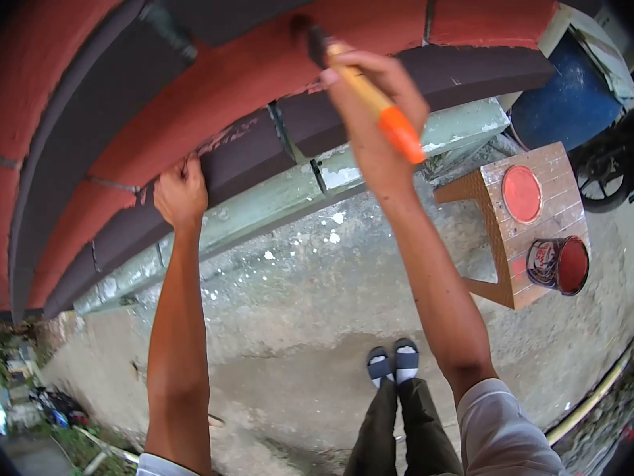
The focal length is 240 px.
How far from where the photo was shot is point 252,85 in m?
0.306

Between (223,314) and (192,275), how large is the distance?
1065 millimetres

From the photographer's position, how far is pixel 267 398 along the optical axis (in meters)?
1.147

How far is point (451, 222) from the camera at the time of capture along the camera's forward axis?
0.974 m

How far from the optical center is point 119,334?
135.0 cm

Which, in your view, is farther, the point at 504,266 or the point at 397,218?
the point at 504,266

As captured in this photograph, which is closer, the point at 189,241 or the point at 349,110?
the point at 349,110

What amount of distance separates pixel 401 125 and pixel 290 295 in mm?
1065

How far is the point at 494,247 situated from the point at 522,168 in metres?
0.260

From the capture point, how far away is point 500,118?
19.19 inches

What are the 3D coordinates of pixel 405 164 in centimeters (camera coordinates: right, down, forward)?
(7.9, -6.6, 20.1)

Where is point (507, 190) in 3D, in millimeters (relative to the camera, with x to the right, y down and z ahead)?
(551, -137, 536)

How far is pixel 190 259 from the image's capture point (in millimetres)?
311

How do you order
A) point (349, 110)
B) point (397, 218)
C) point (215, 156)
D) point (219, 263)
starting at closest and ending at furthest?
point (349, 110) < point (397, 218) < point (215, 156) < point (219, 263)

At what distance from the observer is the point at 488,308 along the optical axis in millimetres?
918

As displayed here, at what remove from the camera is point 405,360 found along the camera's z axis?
0.956m

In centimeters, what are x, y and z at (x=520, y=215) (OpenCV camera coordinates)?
(59.8, -6.6, 52.9)

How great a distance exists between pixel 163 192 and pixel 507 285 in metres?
0.874

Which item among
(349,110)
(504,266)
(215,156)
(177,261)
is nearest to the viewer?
(349,110)

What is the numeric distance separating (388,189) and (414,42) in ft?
0.953

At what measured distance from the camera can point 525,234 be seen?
1.731 feet

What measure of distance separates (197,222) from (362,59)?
32.0cm
